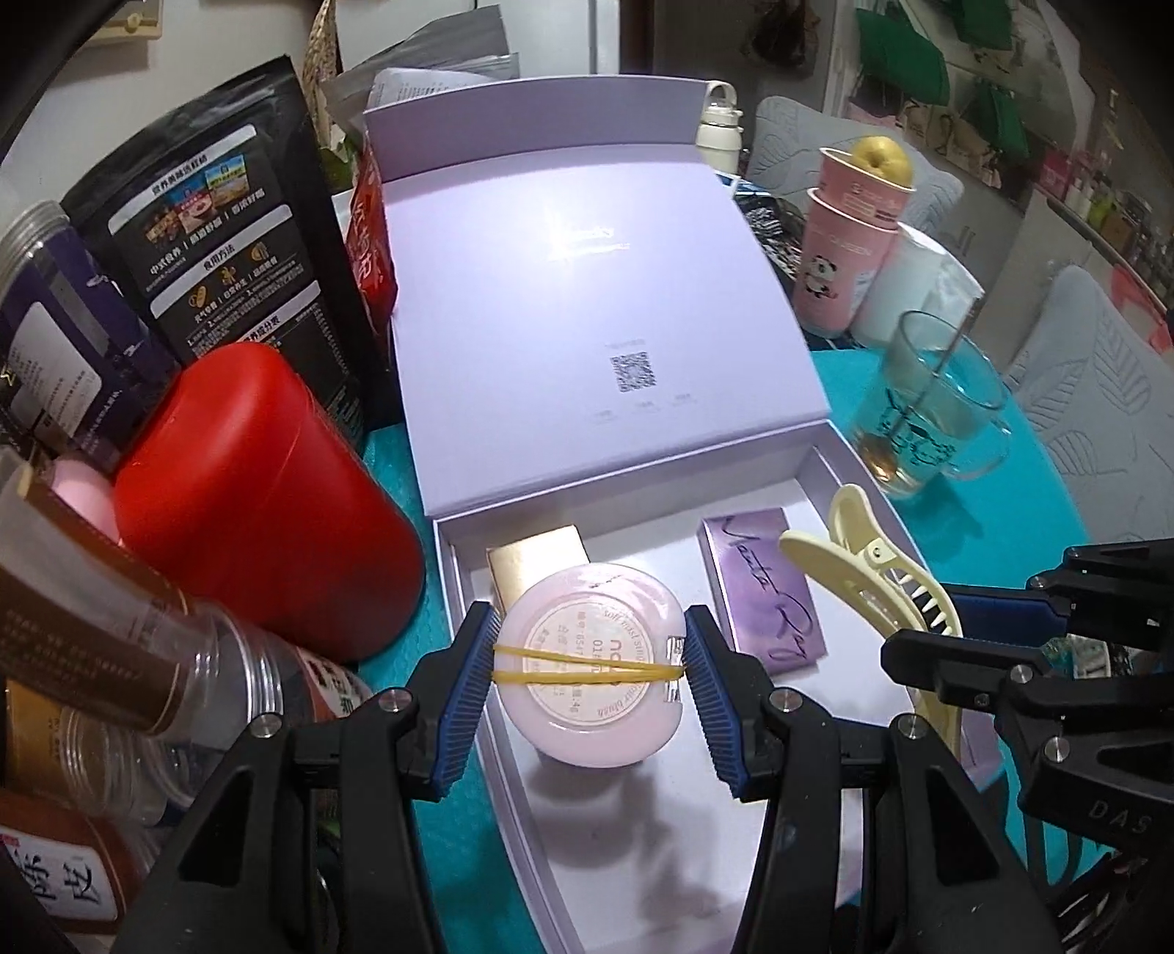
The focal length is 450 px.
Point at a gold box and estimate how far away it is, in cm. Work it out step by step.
Position in the image: (535, 561)
Opposite edges: (493, 582), (586, 554)
Span in pixels = sqrt((586 - 493)^2 + (582 - 554)^2) = 97 px
Physical span ≈ 4.2 cm
Depth = focal length * physical span / span in pixels = 450 * 4.2 / 97 = 19.5 cm
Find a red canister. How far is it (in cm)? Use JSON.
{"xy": [257, 500], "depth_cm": 12.0}
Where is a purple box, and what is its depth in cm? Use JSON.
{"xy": [763, 595], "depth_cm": 21.2}
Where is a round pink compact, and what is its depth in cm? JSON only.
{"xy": [594, 704], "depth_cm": 10.3}
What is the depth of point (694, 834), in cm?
16.2
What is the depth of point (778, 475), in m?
0.260
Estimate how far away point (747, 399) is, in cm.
21.9
